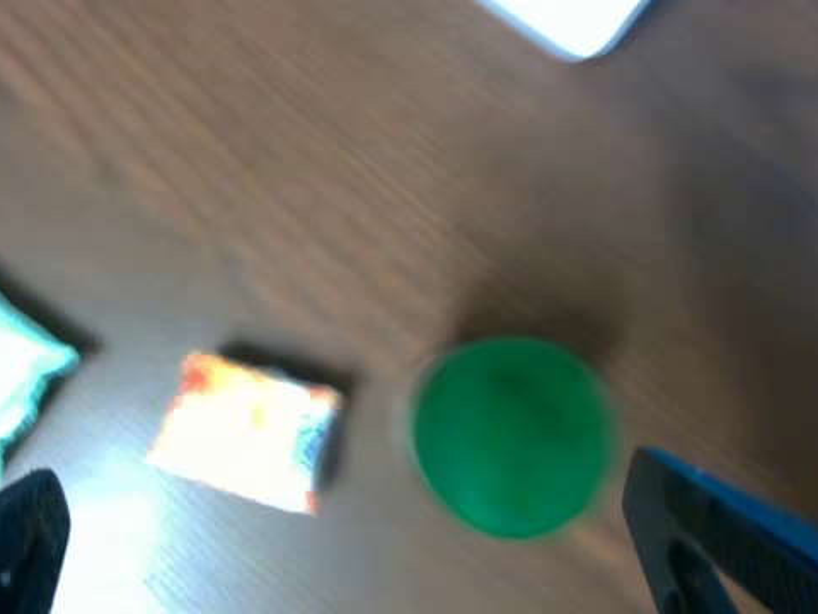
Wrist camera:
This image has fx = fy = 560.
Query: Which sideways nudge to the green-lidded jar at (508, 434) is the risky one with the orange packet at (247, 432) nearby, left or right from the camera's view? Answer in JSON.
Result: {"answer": "left"}
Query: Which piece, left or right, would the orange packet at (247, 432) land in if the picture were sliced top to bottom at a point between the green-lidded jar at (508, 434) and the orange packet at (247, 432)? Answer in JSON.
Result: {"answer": "left"}
